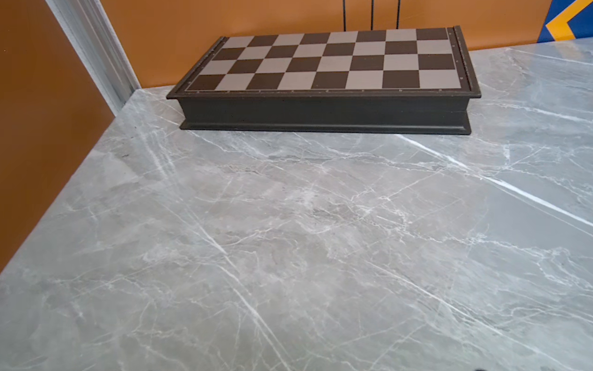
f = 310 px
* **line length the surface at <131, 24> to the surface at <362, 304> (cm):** 49.3
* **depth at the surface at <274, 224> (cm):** 26.1
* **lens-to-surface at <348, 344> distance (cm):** 18.2
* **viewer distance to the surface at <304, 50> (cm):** 41.2
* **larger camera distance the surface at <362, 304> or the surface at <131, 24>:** surface at <131, 24>
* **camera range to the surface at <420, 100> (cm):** 30.4
